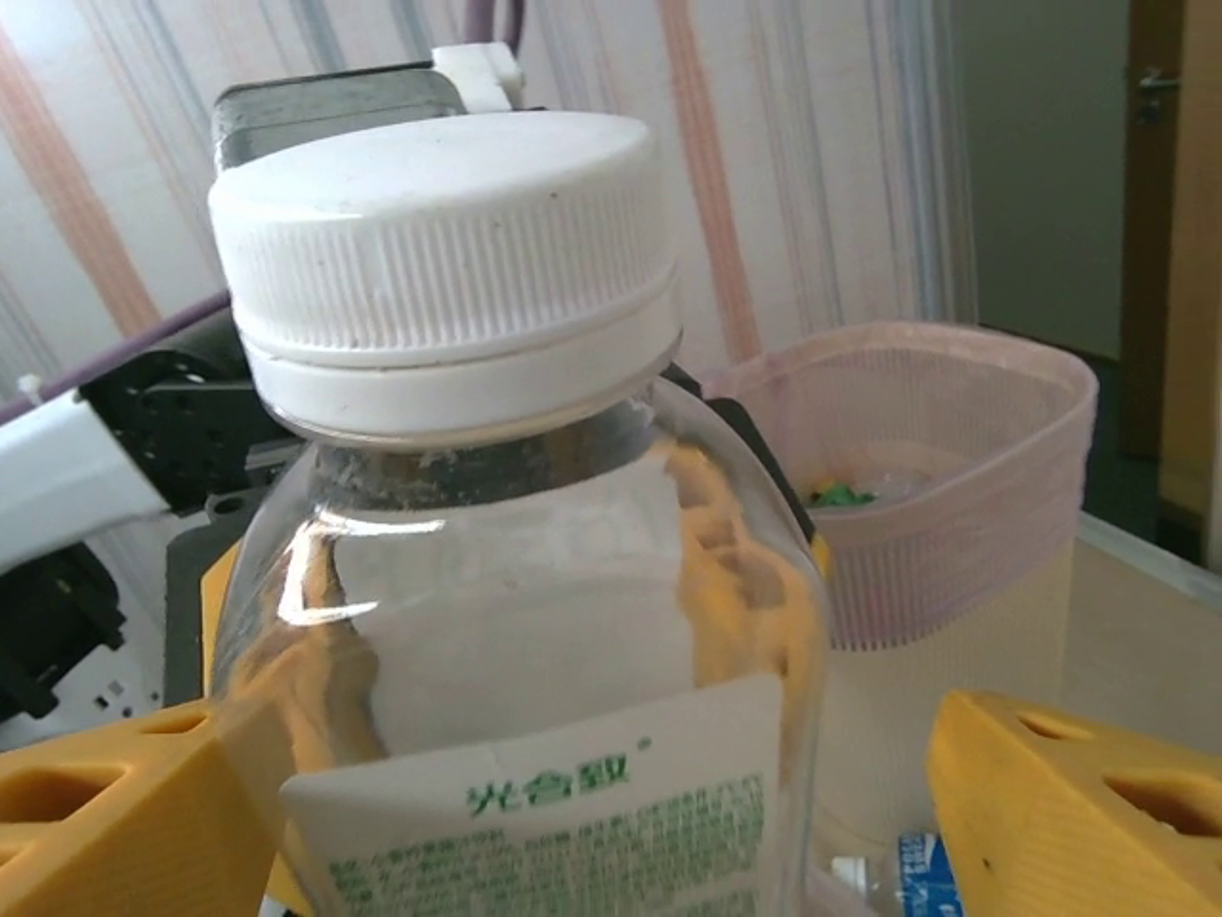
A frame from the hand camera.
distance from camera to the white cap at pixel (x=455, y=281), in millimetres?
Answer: Roughly 66 millimetres
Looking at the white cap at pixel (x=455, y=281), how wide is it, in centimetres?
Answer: Roughly 4 centimetres
